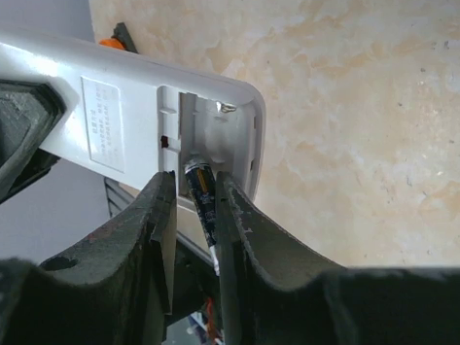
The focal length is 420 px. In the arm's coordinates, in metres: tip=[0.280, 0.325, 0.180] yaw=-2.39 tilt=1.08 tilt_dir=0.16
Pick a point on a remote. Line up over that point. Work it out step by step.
Remote: pixel (124, 111)
Going straight down, the gripper lands at: (441, 103)
Gap right in the image ≈ -0.023 m
Gap up in the image ≈ 0.020 m
Image right, in the arm's axes = (cos(yaw), sin(yaw)) = (cos(-2.39), sin(-2.39)) = (-0.731, -0.683)
Image up, in the arm's axes = (-sin(yaw), cos(yaw)) = (0.683, -0.731)
Move = gap right * image right + gap up * image up = -0.023 * (-0.731, -0.683) + 0.020 * (0.683, -0.731) = (0.030, 0.001) m
New position = tip + move = (0.280, 0.325) + (0.030, 0.001) = (0.310, 0.326) m
Distance to move = sqrt(0.030^2 + 0.001^2) = 0.030 m
Already lined up (within 0.02 m)? 0.030 >= 0.02, so no
